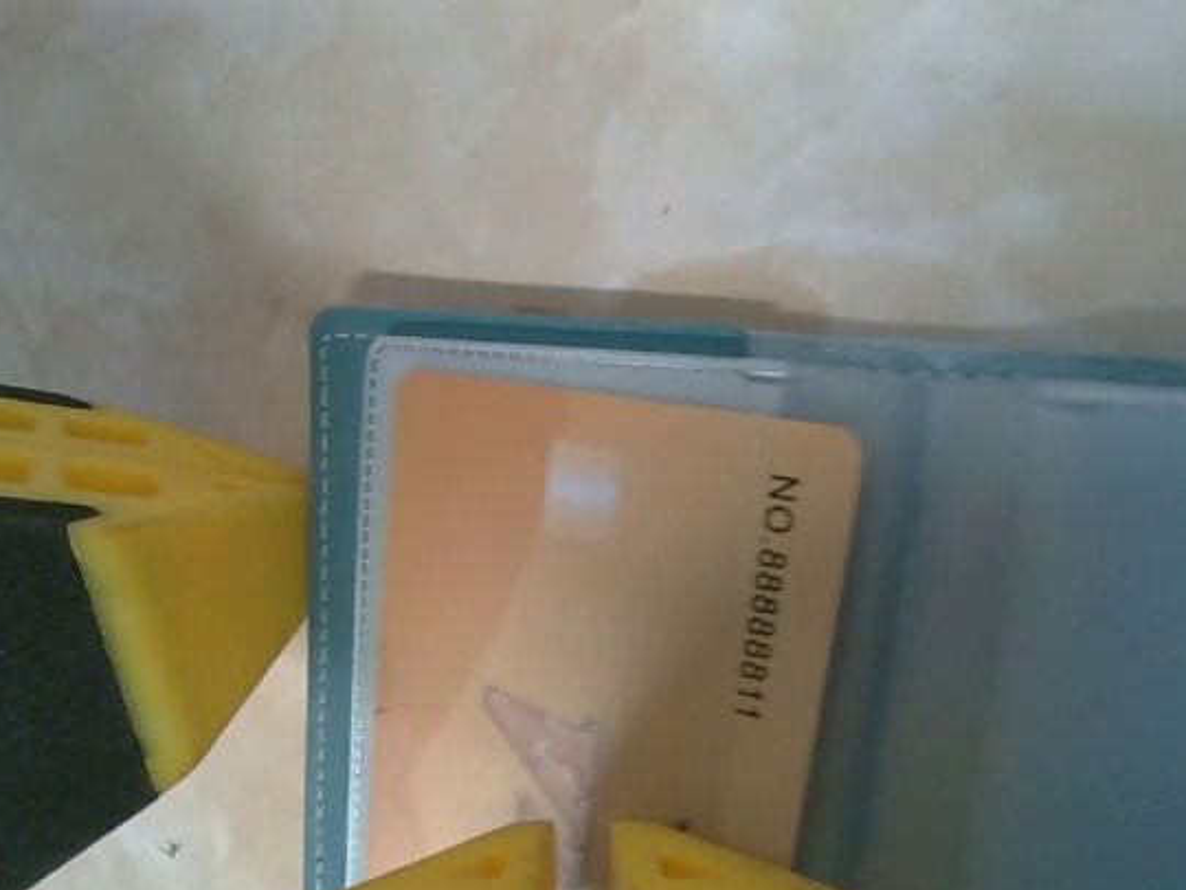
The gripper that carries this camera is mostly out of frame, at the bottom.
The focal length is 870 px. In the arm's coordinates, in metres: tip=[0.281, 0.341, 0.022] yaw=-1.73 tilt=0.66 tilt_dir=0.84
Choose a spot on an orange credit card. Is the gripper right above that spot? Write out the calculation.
Orange credit card: pixel (580, 638)
Going straight down, the gripper lands at: (600, 852)
Offset right in the image ≈ -0.002 m
Offset up in the image ≈ 0.024 m
Image right, in the arm's axes = (cos(yaw), sin(yaw)) = (cos(-1.73), sin(-1.73)) = (-0.159, -0.987)
Image up, in the arm's axes = (-sin(yaw), cos(yaw)) = (0.987, -0.159)
Move = offset right × image right + offset up × image up = -0.002 × (-0.159, -0.987) + 0.024 × (0.987, -0.159) = (0.024, -0.002) m
Goal = tip + move = (0.281, 0.341) + (0.024, -0.002) = (0.305, 0.339) m
Length of the move = √(0.024² + (-0.002)²) = 0.024 m
Lined up (within 0.02 m)? 0.024 ≥ 0.02, so no
